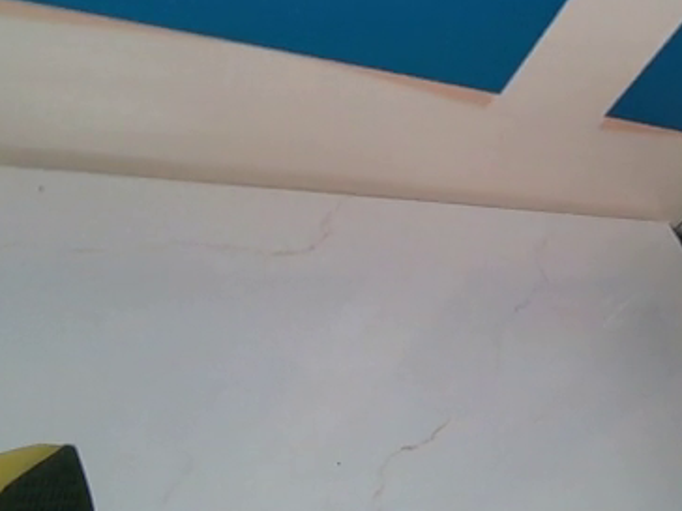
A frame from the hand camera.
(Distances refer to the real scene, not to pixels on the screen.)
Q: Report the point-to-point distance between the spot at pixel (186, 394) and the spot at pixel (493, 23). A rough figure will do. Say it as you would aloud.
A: Thirteen inches.
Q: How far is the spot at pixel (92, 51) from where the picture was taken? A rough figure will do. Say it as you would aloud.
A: Nineteen inches.
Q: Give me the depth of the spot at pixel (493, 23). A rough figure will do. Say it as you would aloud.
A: Twenty-one inches.
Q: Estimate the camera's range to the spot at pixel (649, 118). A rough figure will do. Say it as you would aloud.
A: Twenty-six inches.
